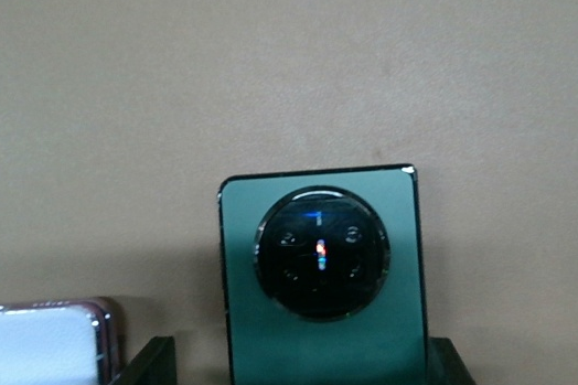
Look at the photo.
Q: Two claims: the pale lilac-white phone at (42, 352) is to the left of the dark green phone at (323, 275), or the pale lilac-white phone at (42, 352) is to the right of the dark green phone at (323, 275), from the camera's view. Which direction appears in the true claim: right or left?
A: Left.
Q: If an outpainting tool extended the scene outward past the pale lilac-white phone at (42, 352), away from the dark green phone at (323, 275), which border would grow, left or right?
A: Left.
